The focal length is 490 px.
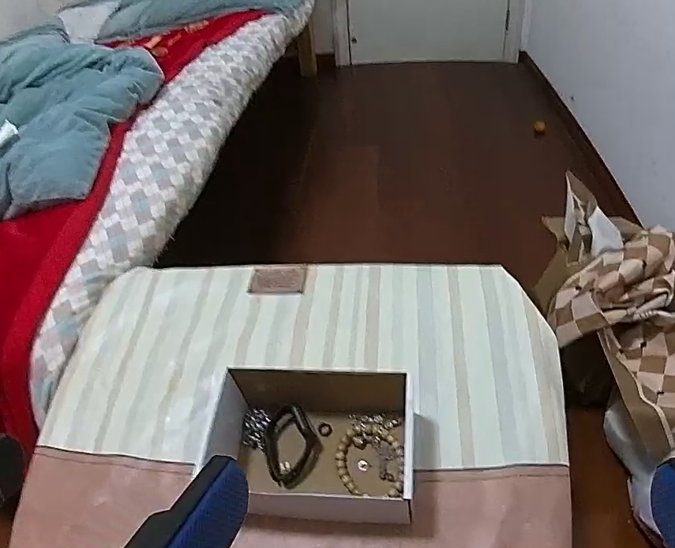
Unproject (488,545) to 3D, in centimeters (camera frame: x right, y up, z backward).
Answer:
(12.2, -23.6, -36.0)

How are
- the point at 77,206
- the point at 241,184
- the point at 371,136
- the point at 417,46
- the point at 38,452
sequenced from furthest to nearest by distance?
the point at 417,46, the point at 371,136, the point at 241,184, the point at 77,206, the point at 38,452

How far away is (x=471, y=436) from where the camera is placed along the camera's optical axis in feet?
1.447

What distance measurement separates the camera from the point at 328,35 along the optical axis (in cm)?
228.4

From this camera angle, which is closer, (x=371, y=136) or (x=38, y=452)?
(x=38, y=452)

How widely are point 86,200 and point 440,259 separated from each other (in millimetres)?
885

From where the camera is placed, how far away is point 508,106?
6.235 ft

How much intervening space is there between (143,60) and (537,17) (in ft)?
5.822

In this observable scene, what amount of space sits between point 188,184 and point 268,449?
0.596 m

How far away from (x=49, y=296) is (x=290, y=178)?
3.653 feet

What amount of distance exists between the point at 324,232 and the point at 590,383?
33.14 inches

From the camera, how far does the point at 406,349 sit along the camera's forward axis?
1.723ft

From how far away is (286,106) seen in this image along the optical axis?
2.085 metres

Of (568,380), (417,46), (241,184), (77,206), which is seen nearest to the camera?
(77,206)

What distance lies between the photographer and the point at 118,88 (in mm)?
945

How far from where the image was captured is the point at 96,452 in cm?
48.3

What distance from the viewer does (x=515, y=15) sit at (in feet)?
6.879

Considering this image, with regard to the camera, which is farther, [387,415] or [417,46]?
[417,46]

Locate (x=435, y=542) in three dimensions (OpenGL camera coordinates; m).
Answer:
(0.077, -0.233, -0.372)

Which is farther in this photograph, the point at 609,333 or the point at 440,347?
the point at 609,333

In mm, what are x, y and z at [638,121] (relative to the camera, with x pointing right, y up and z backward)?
(810, 457, -1129)

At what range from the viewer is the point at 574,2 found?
147.9 centimetres

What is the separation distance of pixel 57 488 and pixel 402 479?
1.297ft
